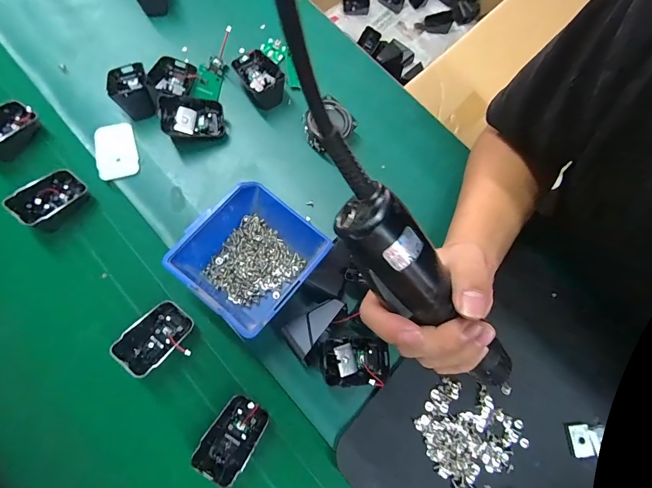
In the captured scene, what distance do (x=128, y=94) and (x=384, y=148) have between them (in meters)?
0.301

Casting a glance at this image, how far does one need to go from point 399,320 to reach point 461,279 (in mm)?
44

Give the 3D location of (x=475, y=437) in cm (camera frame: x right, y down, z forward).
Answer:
(14.6, 18.9, 34.0)

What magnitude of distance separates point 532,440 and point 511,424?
2.4cm

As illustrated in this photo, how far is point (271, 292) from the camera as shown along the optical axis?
373mm

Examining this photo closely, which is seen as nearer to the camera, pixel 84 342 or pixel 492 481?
pixel 492 481

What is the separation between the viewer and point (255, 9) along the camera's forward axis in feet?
1.562

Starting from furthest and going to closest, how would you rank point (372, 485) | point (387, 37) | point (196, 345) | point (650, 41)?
point (387, 37) > point (196, 345) > point (372, 485) > point (650, 41)

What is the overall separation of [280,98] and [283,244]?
191mm

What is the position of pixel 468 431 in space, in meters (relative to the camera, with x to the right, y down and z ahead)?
(0.139, 0.183, 0.341)

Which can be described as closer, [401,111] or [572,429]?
[572,429]

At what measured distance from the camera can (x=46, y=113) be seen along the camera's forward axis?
0.418m

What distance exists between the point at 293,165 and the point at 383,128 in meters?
0.122

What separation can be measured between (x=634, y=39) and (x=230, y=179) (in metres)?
0.357

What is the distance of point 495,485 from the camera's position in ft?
1.086

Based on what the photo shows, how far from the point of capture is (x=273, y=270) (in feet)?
1.239

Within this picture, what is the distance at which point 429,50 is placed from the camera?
2.958ft

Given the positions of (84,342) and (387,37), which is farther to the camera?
(387,37)

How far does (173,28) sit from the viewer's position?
1.524 feet

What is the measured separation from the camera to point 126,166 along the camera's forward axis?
40.4 cm

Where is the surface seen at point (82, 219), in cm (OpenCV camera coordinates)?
(-28.2, -2.9, 40.4)

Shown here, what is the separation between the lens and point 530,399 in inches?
13.89

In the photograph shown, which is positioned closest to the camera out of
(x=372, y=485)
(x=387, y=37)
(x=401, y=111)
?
(x=372, y=485)
